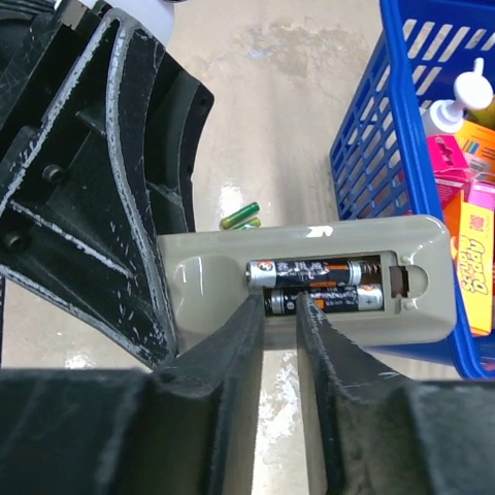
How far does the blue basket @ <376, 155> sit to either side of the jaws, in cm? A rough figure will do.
8 right
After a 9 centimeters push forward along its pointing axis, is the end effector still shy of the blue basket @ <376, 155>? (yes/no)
yes
